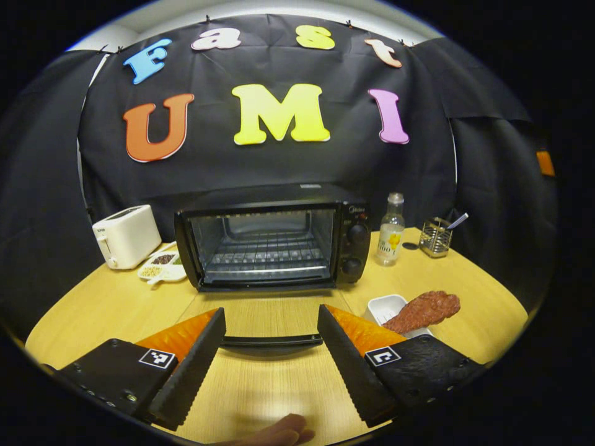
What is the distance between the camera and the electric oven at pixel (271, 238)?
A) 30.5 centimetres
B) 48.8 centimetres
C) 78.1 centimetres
B) 48.8 centimetres
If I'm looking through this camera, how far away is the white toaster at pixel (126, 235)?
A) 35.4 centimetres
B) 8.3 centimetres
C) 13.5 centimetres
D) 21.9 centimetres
A) 35.4 centimetres
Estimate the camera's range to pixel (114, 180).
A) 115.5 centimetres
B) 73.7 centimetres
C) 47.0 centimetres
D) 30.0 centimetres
C) 47.0 centimetres
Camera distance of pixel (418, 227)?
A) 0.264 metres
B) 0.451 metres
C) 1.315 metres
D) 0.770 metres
D) 0.770 metres
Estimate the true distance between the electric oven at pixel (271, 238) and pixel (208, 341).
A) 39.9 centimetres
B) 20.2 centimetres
A) 39.9 centimetres
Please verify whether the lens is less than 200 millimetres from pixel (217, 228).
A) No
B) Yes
A) No
